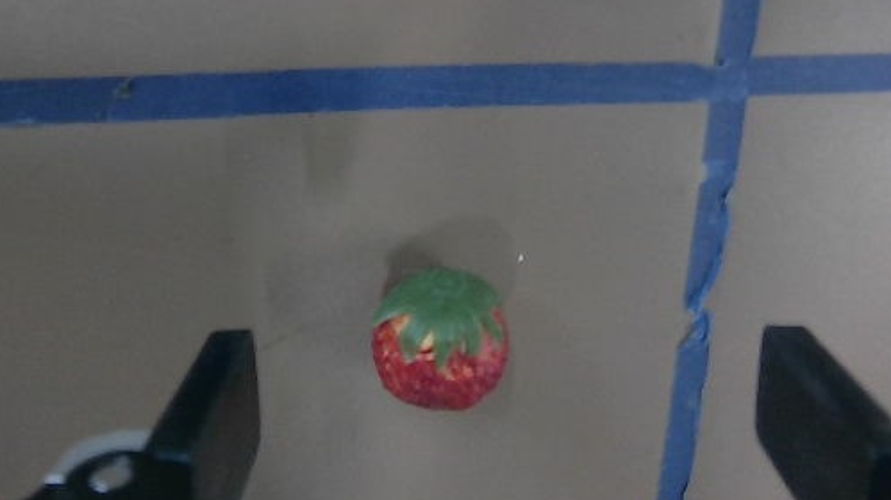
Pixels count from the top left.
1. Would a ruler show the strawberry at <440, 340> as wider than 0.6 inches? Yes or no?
Yes.
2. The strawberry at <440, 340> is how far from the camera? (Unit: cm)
Around 18.2 centimeters.
